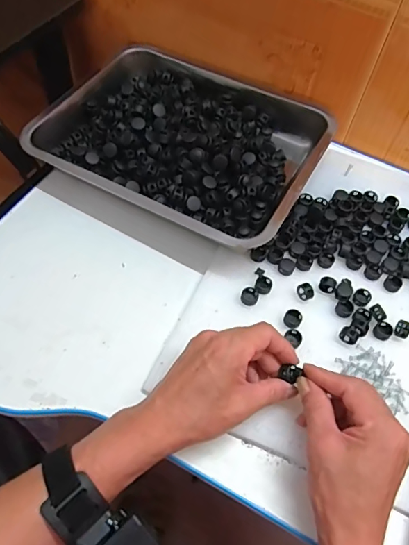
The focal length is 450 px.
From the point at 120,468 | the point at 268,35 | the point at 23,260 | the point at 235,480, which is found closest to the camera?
the point at 120,468

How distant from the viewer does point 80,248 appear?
1.594 ft

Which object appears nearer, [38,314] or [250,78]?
[38,314]

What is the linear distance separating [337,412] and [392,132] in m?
0.361

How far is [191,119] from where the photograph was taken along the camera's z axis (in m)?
0.517

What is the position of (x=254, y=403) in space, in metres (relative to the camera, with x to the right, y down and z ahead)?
(0.041, 0.106, 0.365)

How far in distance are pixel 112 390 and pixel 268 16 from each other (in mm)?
448

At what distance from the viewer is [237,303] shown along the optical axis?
450mm

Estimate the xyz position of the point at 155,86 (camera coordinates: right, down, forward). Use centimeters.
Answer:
(-6.5, -24.9, 60.0)

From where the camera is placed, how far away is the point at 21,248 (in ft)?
1.579

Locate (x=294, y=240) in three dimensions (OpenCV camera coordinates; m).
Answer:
(0.098, -0.035, 0.484)

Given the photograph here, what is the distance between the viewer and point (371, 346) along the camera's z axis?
42.9cm

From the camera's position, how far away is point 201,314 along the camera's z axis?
44.7 cm

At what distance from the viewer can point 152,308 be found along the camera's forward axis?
453 millimetres

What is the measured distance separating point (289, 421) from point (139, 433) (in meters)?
0.134

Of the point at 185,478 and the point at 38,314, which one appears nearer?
the point at 38,314

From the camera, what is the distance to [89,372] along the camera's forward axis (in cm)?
41.8

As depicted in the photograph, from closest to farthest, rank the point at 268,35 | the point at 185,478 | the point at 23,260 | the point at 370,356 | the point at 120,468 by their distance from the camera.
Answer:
the point at 120,468 < the point at 370,356 < the point at 23,260 < the point at 268,35 < the point at 185,478

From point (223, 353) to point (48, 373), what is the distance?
178 mm

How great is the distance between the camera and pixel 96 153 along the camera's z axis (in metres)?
0.530

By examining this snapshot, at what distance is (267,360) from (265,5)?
0.402m

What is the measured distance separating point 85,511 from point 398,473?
220 millimetres

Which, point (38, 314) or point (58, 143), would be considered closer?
point (38, 314)
